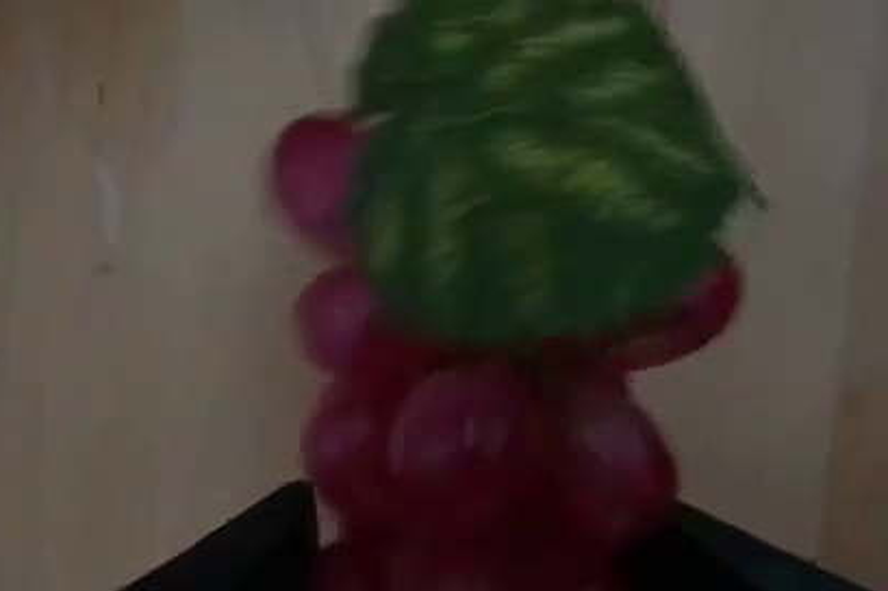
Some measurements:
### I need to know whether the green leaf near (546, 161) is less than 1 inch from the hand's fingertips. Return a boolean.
false

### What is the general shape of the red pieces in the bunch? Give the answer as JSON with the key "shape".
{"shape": "round"}

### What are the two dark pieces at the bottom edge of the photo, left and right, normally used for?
gripping objects

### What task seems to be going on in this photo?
The gripper seems to be picking up or holding a bunch of what look like toy grapes.

